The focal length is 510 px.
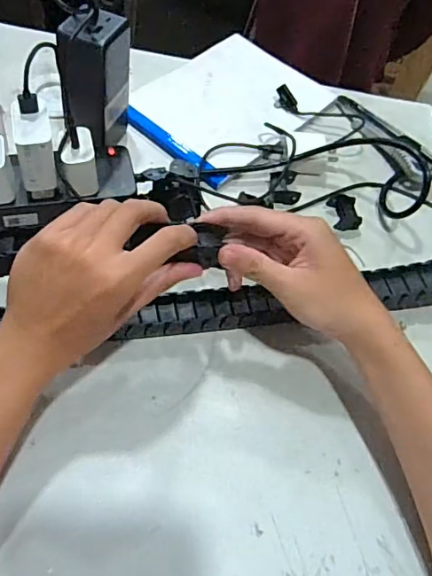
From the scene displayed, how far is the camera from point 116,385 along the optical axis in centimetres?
39.0

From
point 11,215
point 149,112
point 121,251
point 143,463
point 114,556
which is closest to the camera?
point 121,251

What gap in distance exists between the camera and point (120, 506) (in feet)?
1.141

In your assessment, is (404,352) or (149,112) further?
(149,112)

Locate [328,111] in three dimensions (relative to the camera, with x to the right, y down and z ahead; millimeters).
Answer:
(130, -216, 622)

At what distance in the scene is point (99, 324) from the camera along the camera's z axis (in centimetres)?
30.8

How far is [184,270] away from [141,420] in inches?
4.78

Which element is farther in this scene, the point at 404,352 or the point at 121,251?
the point at 404,352

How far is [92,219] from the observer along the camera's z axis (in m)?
0.308

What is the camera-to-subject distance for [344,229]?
515mm

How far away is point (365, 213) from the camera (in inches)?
21.05

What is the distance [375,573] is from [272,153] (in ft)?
1.262

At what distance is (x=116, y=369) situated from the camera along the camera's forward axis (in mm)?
398

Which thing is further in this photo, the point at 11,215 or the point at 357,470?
the point at 11,215

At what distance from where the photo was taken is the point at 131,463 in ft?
1.197

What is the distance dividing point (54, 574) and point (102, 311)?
16.8 centimetres

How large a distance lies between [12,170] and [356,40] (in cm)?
59.4

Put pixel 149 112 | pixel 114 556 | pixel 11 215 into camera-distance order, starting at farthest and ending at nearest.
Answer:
pixel 149 112 > pixel 11 215 > pixel 114 556

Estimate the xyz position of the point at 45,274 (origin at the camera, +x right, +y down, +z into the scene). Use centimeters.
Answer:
(-10.3, -0.9, 29.5)

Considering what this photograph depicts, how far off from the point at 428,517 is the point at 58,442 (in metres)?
0.249

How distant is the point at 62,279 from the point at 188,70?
415 mm

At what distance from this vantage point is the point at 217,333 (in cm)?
43.2

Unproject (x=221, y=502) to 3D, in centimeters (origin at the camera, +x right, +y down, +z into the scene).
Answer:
(0.0, 14.4, 36.4)
